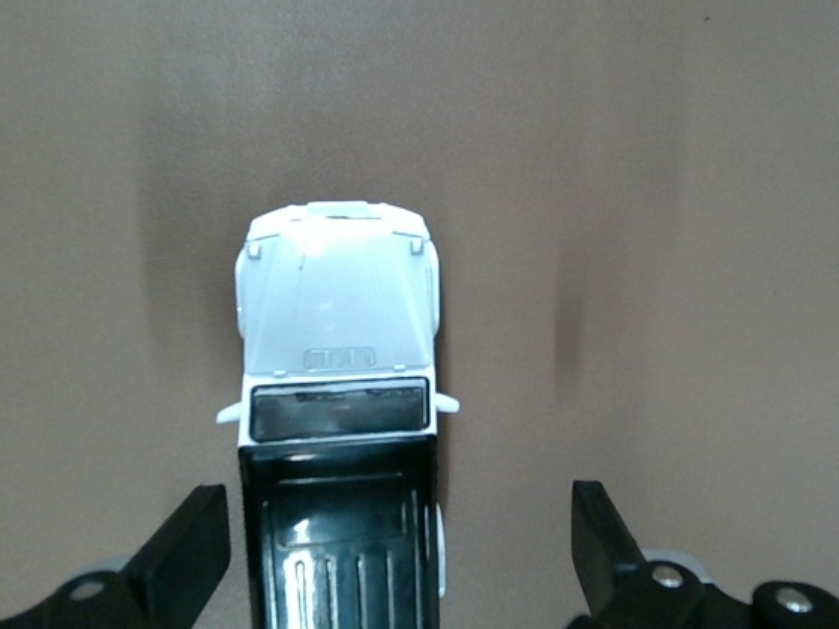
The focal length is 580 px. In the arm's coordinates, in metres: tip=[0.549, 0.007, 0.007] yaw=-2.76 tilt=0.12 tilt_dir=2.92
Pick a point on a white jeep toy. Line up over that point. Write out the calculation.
White jeep toy: at (338, 403)
Where the gripper would land: (403, 495)
Gap right in the image ≈ -0.015 m
Gap up in the image ≈ 0.037 m
Image right, in the arm's axes = (cos(yaw), sin(yaw)) = (cos(-2.76), sin(-2.76)) = (-0.928, -0.372)
Image up, in the arm's axes = (-sin(yaw), cos(yaw)) = (0.372, -0.928)
Move = gap right · image right + gap up · image up = -0.015 · (-0.928, -0.372) + 0.037 · (0.372, -0.928) = (0.028, -0.029) m
Target = tip + move = (0.549, 0.007) + (0.028, -0.029) = (0.577, -0.022) m
Length of the move = √(0.028² + (-0.029)²) = 0.040 m
Lined up before moving (within 0.02 m)? 0.040 ≥ 0.02, so no
